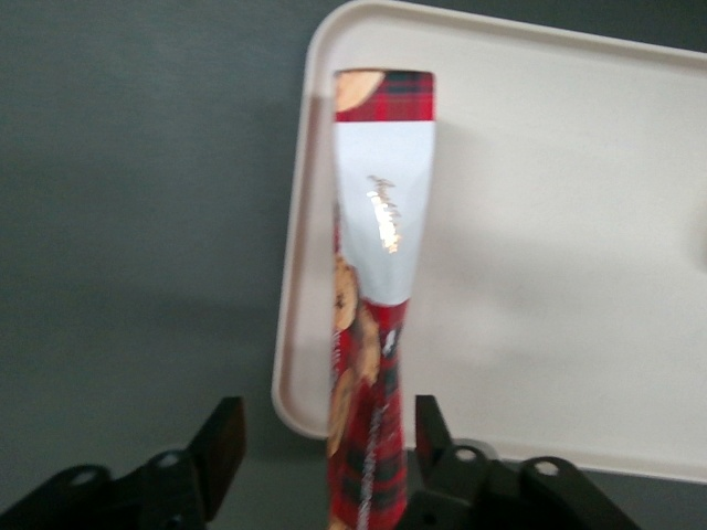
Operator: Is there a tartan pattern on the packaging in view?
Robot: Yes, the packaging has a red tartan pattern.
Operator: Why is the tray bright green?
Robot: The tray isn't green; it is a pale off-white colour.
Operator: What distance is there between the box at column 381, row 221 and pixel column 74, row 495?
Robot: 0.125m.
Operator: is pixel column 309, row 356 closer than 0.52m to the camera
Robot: Yes.
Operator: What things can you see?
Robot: A long red and white package, a pale tray, a dark grey surface and your black gripper fingers.
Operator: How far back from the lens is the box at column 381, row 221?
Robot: 0.169m.
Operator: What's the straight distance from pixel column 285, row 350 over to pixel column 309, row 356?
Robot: 0.017m.
